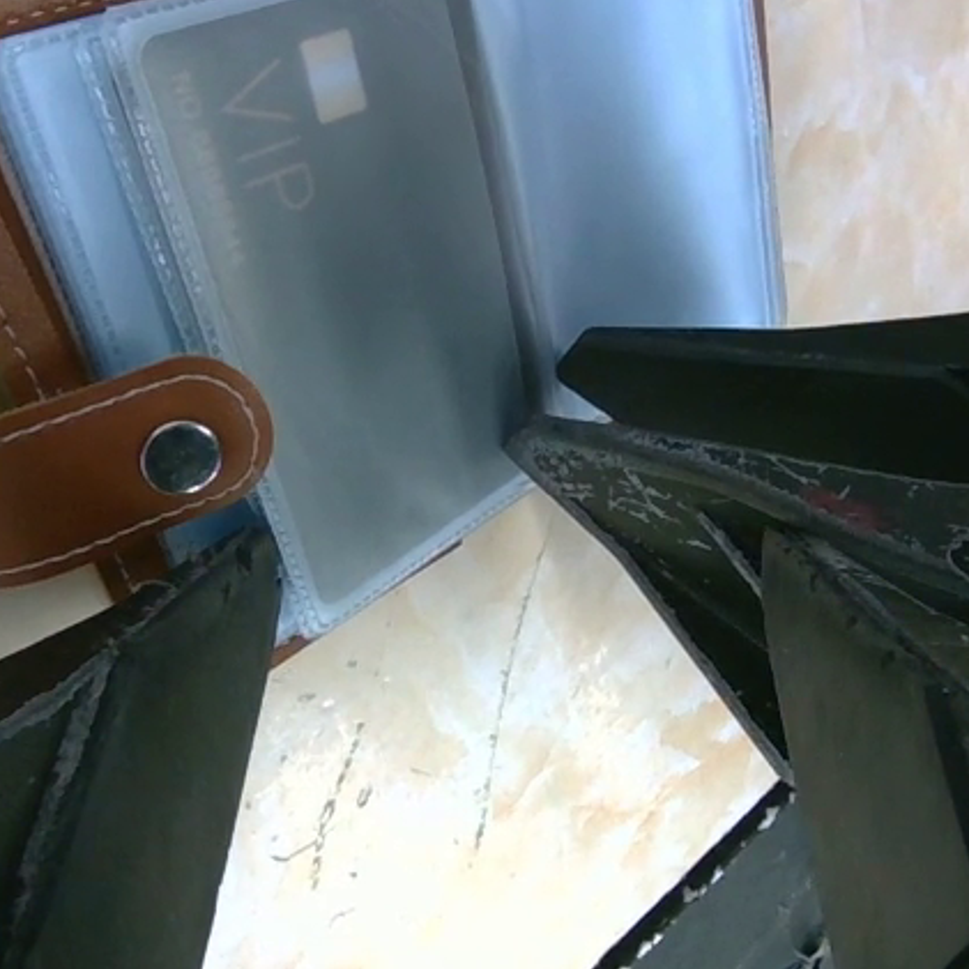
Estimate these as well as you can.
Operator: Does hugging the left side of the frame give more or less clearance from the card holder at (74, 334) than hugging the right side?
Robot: Less.
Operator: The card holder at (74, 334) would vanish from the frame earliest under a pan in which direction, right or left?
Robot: Right.
